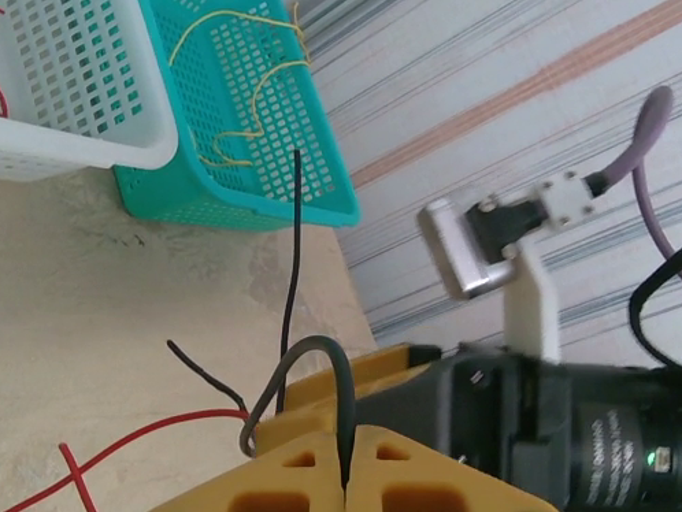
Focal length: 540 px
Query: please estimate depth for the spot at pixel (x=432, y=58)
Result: About 77.8 cm
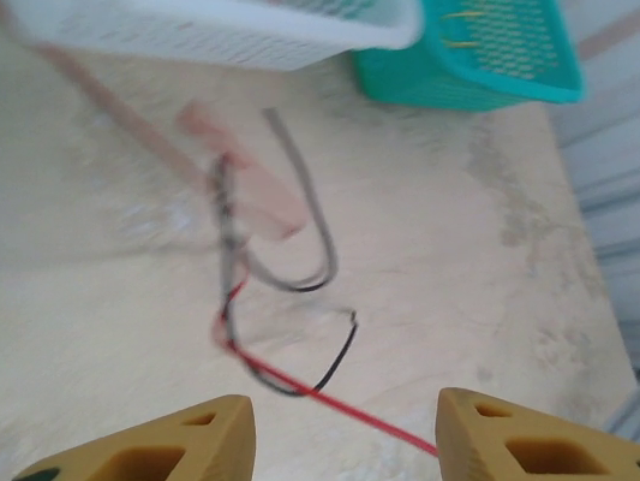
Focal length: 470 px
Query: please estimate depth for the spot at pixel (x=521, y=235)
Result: About 53.0 cm
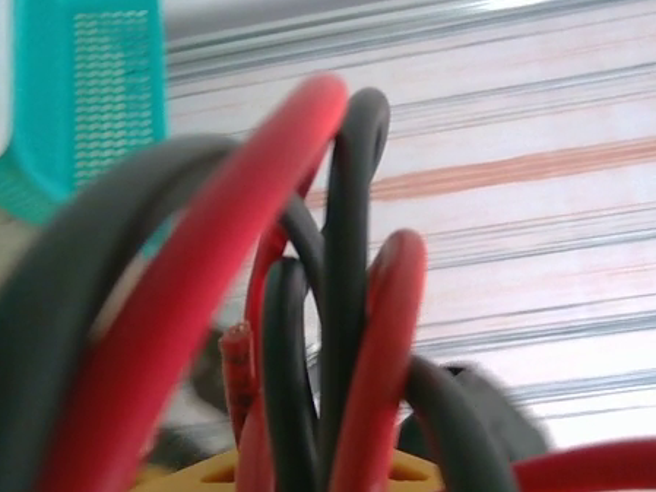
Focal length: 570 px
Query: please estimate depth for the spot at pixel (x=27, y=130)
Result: About 52.1 cm
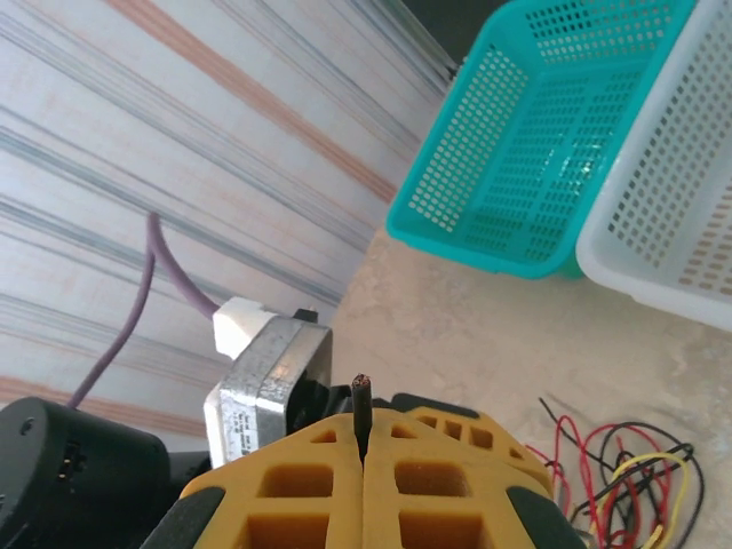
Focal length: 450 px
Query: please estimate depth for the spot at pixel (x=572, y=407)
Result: About 43.4 cm
